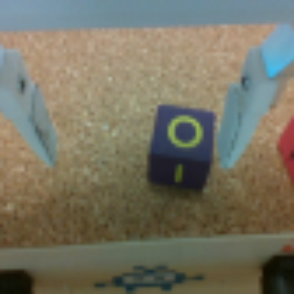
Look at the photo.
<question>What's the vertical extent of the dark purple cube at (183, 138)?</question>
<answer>About 3.5 cm.</answer>
